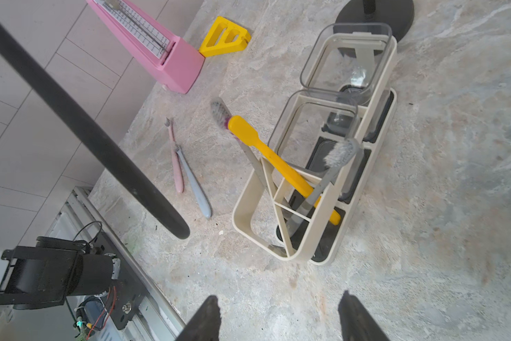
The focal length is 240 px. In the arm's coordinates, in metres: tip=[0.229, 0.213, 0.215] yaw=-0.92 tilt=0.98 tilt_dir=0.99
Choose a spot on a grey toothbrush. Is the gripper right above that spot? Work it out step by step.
Grey toothbrush: pixel (200, 197)
Going straight down, the gripper lands at: (362, 296)
Offset right in the image ~ -0.250 m
Offset up in the image ~ 0.139 m
Image right, in the arm's axes = (cos(yaw), sin(yaw)) = (cos(-0.92), sin(-0.92)) = (0.606, -0.796)
Image up, in the arm's axes = (-sin(yaw), cos(yaw)) = (0.796, 0.606)
Move = offset right * image right + offset up * image up = -0.250 * (0.606, -0.796) + 0.139 * (0.796, 0.606) = (-0.041, 0.283) m
Goal = tip + move = (0.229, 0.213) + (-0.041, 0.283) = (0.188, 0.496) m
Length of the move = sqrt((-0.041)**2 + 0.283**2) = 0.286 m
Lined up (within 0.02 m)? 0.286 >= 0.02, so no
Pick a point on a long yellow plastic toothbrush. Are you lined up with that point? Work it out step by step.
Long yellow plastic toothbrush: pixel (240, 128)
Going straight down, the gripper lands at: (362, 296)
Offset right in the image ~ -0.044 m
Offset up in the image ~ 0.104 m
Image right, in the arm's axes = (cos(yaw), sin(yaw)) = (cos(-0.92), sin(-0.92)) = (0.606, -0.796)
Image up, in the arm's axes = (-sin(yaw), cos(yaw)) = (0.796, 0.606)
Move = offset right * image right + offset up * image up = -0.044 * (0.606, -0.796) + 0.104 * (0.796, 0.606) = (0.056, 0.098) m
Goal = tip + move = (0.229, 0.213) + (0.056, 0.098) = (0.285, 0.311) m
Length of the move = sqrt(0.056**2 + 0.098**2) = 0.113 m
Lined up (within 0.02 m)? 0.113 >= 0.02, so no
